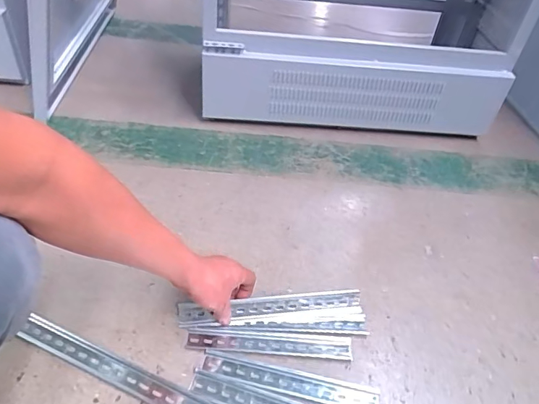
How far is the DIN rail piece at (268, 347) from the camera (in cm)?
63.6
